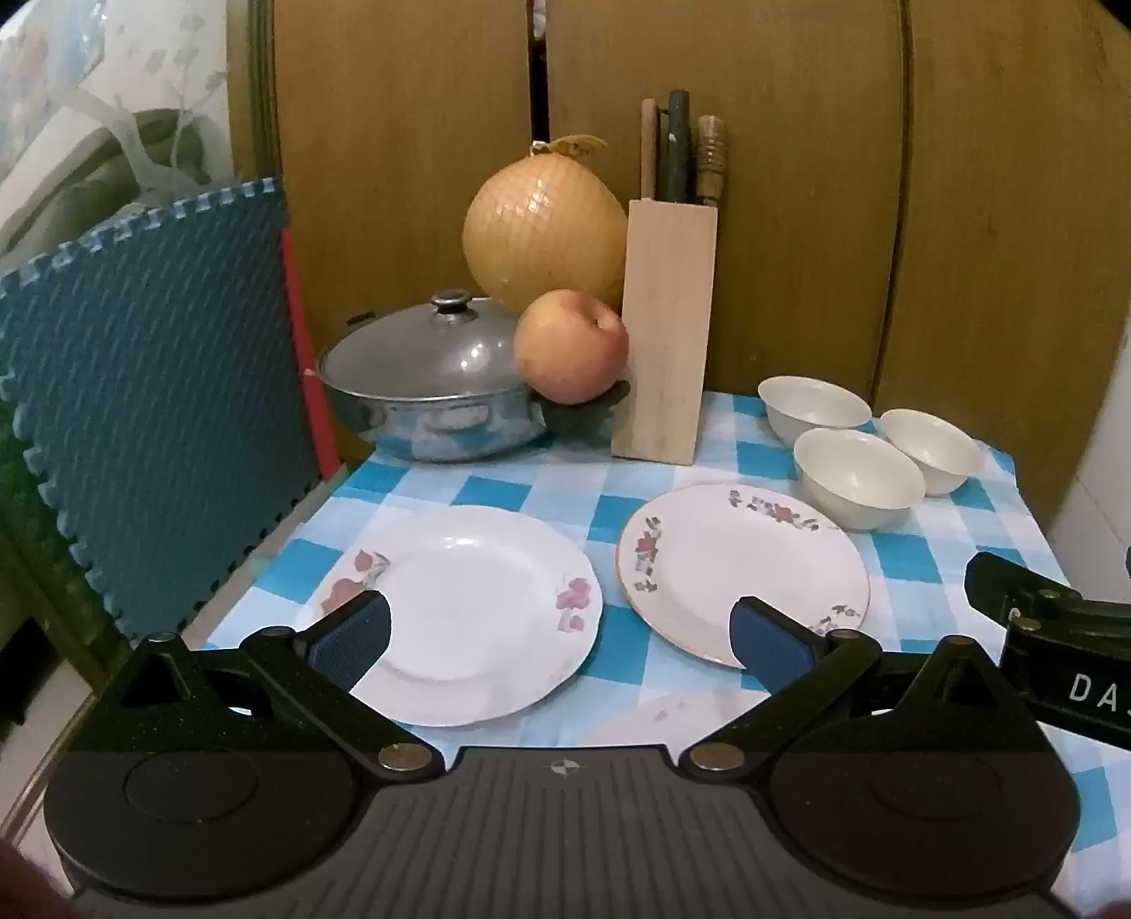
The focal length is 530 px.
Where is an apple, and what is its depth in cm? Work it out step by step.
Position in the image: (569, 346)
Endpoints: (515, 337), (627, 359)
Apparent size = sqrt((627 - 515)^2 + (359 - 337)^2) = 114 px
Actual size ≈ 8.0 cm
Distance from the camera = focal length * actual size / apparent size = 530 * 8.0 / 114 = 37.2 cm
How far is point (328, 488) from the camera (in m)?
0.903
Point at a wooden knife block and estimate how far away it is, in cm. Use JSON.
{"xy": [664, 332], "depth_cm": 40.7}
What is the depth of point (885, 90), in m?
0.333
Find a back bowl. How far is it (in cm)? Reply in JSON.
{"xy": [813, 406], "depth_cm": 49.8}
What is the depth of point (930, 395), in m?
0.494
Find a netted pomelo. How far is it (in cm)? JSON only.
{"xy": [544, 230], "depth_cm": 38.2}
